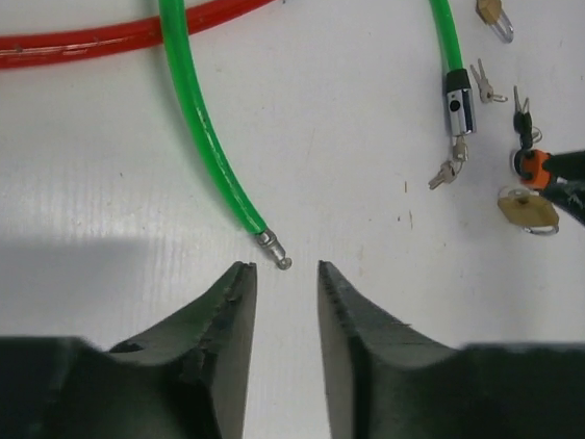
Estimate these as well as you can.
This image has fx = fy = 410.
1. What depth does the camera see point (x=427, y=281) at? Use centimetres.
The depth of point (x=427, y=281) is 36.0 cm.
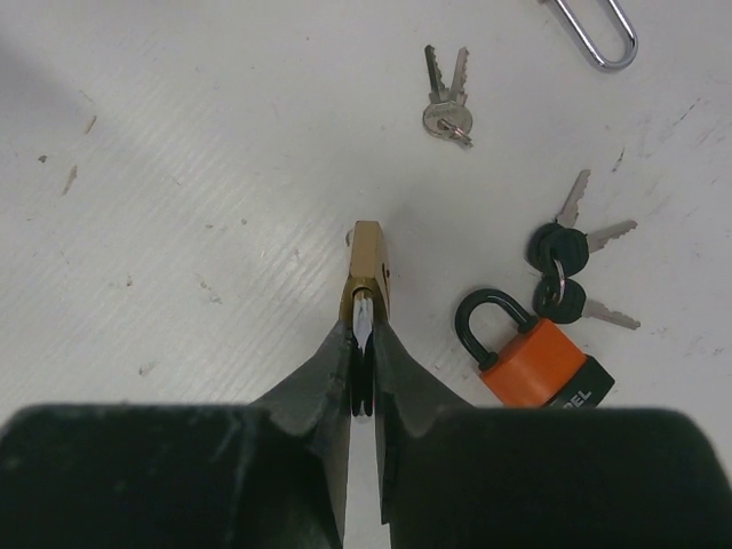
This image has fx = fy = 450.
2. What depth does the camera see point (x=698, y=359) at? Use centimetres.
The depth of point (x=698, y=359) is 21.7 cm.
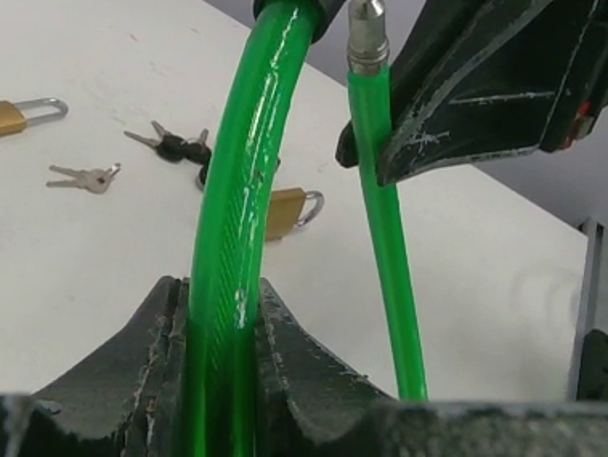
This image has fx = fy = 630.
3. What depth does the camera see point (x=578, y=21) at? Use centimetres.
The depth of point (x=578, y=21) is 22.5 cm.
